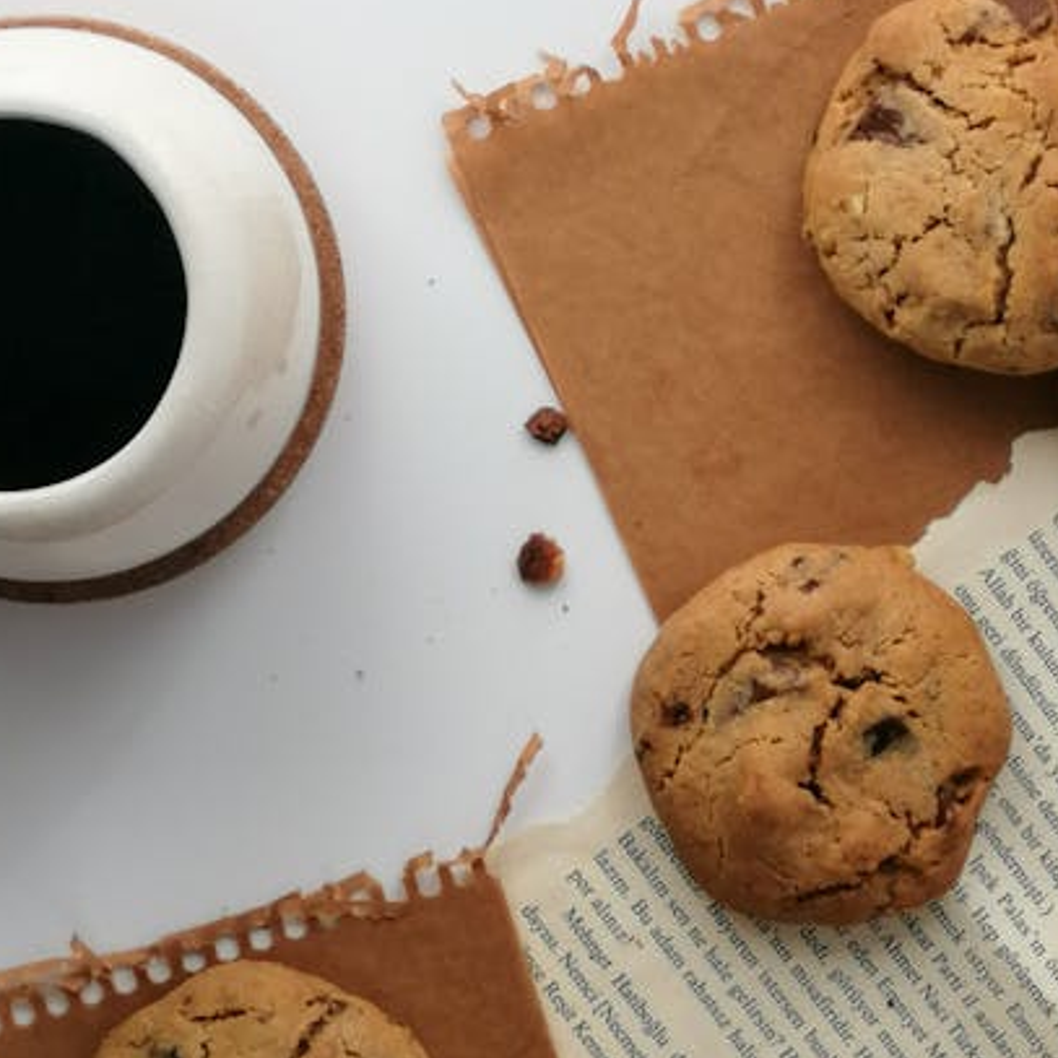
What distance is there between the cork coaster at (318, 365) and the white ceramic coffee cup at (180, 430)? No need to be exact.
About 57mm
What's the z-distance of the chocolate chip cookie at (989, 172) from the camera? No need to be exact.
About 600mm
What is the distance between the camera and the yellowed paper sheet at (882, 1033)? No need to be exact.
About 621mm
